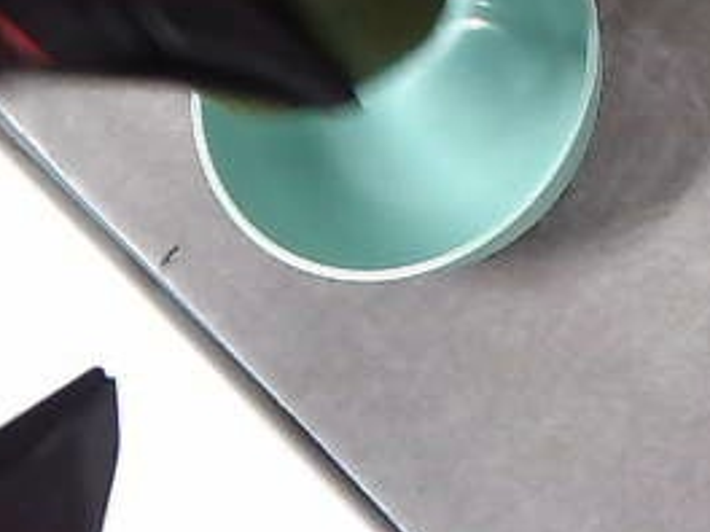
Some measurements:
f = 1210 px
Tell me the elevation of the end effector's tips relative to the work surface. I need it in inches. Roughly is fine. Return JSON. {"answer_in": 9}
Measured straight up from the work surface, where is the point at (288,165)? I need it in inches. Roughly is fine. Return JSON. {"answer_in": 1}
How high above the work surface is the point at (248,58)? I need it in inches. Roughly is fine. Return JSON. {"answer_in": 6}
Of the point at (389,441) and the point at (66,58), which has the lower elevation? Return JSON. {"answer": "point at (389,441)"}
